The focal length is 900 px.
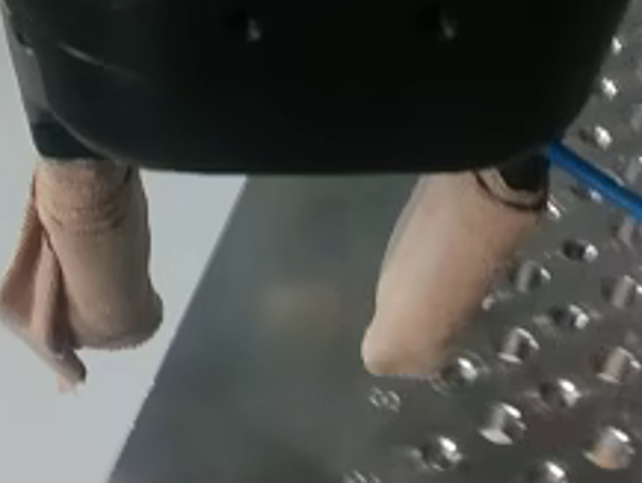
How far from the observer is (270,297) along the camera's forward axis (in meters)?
0.207

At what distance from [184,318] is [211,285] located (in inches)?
0.44

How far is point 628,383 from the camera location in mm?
191

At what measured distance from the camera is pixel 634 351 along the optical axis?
197 millimetres

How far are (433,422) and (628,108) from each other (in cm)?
11.1

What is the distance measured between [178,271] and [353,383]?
5.3cm

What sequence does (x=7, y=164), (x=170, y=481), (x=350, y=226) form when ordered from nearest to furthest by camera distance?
(x=170, y=481), (x=350, y=226), (x=7, y=164)

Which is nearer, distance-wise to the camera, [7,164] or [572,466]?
[572,466]

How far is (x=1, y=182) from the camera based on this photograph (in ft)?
0.787

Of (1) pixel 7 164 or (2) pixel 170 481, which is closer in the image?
(2) pixel 170 481

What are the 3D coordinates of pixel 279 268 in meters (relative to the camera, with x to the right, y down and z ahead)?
(-0.010, 0.006, 0.213)

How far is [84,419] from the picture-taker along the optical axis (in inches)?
7.44

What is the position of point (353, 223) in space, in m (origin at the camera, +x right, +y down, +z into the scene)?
(0.008, -0.004, 0.223)

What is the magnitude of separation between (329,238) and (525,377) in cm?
5.7

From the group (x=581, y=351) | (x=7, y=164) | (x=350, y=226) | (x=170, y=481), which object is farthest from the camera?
(x=7, y=164)

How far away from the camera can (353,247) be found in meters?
0.218

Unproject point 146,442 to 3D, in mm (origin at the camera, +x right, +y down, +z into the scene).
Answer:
(-36, 42, 182)

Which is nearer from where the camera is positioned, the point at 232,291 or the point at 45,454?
the point at 45,454

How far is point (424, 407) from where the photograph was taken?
18.8cm

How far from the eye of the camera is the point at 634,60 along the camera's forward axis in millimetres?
261

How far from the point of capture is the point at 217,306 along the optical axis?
0.206 metres

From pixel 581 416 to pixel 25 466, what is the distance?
0.114 meters

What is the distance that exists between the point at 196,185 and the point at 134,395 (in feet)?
0.218
